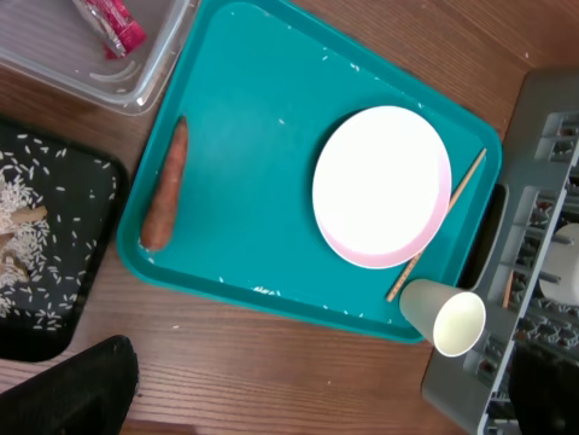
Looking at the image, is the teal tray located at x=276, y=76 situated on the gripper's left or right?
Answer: Left.
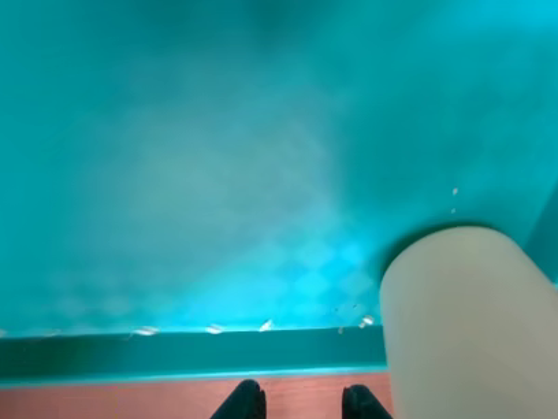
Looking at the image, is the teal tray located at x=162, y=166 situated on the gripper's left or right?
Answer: Left.
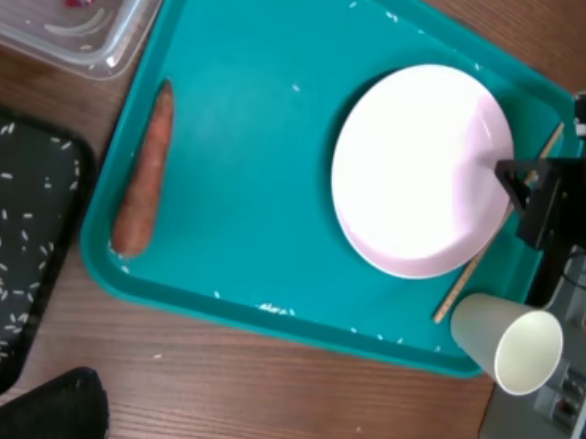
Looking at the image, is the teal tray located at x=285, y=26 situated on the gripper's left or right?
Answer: Left.
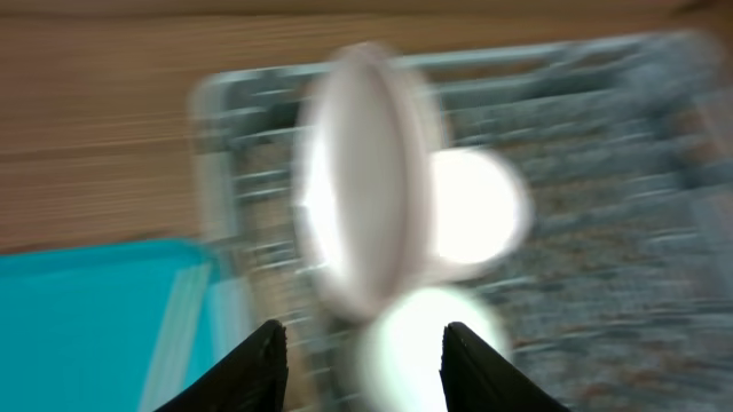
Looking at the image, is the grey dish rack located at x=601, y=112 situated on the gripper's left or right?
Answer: Right.
